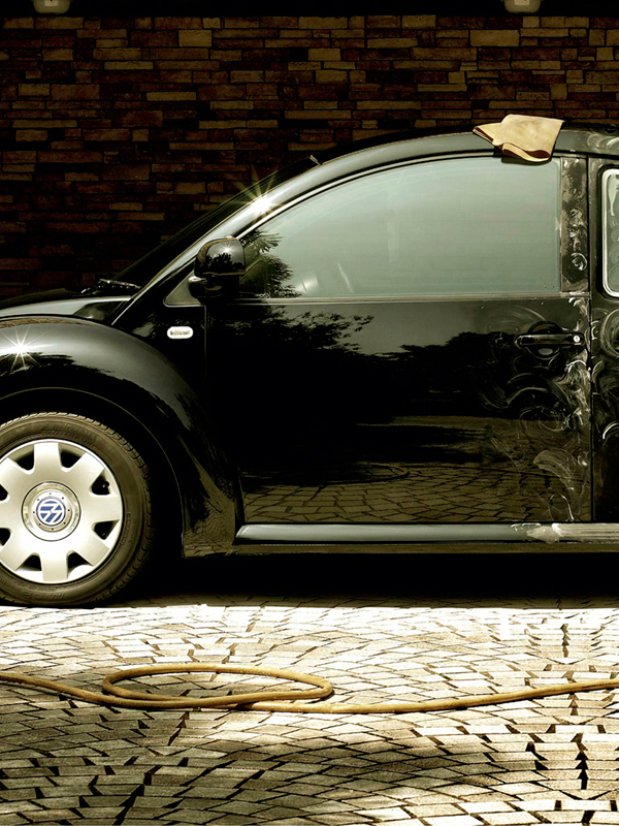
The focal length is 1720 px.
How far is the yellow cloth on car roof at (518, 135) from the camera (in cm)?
671.1
